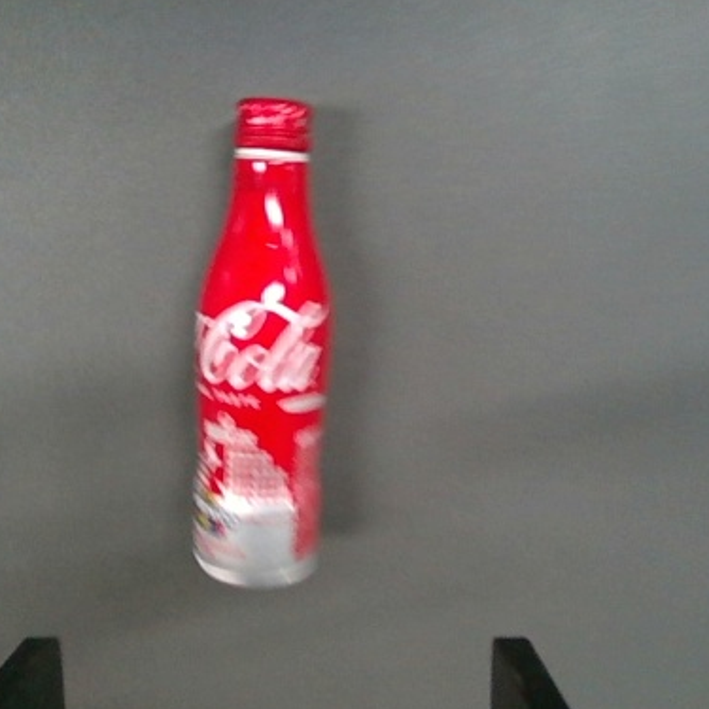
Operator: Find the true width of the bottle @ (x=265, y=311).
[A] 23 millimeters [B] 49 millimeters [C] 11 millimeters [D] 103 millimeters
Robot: B
